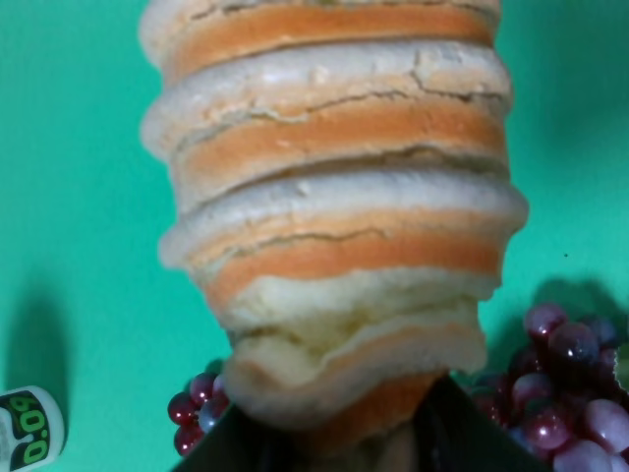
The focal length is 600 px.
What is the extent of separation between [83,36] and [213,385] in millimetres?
233

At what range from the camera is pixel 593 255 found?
0.26 m

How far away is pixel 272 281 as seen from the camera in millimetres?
76

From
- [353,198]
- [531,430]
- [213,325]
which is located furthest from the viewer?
[213,325]

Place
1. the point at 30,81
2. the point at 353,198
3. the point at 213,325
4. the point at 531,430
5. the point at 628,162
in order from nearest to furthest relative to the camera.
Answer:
the point at 353,198
the point at 531,430
the point at 628,162
the point at 213,325
the point at 30,81

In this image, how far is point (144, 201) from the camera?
361 millimetres

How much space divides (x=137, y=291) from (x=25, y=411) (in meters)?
0.10

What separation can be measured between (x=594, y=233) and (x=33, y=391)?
1.113ft

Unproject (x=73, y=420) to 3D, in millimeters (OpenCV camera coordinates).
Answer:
(-153, 119, 383)

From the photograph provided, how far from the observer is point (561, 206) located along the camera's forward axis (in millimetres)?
265

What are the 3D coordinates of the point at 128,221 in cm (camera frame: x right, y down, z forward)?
(-11.3, -0.7, 36.6)

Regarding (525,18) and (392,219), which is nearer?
(392,219)

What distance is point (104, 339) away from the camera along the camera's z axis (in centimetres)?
37.3

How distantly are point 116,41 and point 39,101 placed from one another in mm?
71

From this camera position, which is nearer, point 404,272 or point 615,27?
point 404,272

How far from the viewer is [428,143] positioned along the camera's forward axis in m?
0.08

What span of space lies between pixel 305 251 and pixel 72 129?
0.35 metres

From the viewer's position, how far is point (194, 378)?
0.34 m

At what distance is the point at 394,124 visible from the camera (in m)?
0.08

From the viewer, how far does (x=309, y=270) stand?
0.08 meters

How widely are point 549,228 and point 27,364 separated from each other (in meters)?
0.33

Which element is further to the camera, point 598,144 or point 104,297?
point 104,297

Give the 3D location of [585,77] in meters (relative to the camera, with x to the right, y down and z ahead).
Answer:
(0.118, -0.067, 0.261)
